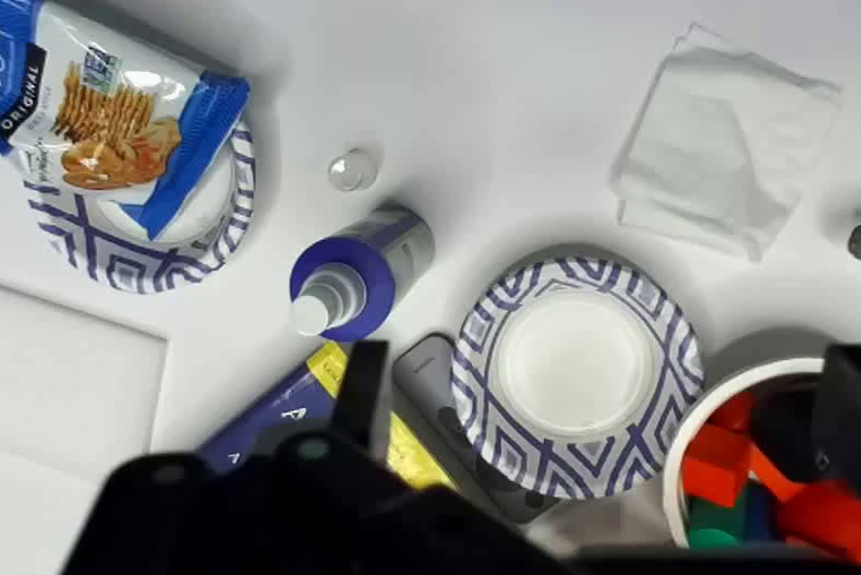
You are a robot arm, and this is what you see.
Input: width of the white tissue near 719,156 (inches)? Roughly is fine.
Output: 4 in
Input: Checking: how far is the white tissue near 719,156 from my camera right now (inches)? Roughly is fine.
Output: 19 in
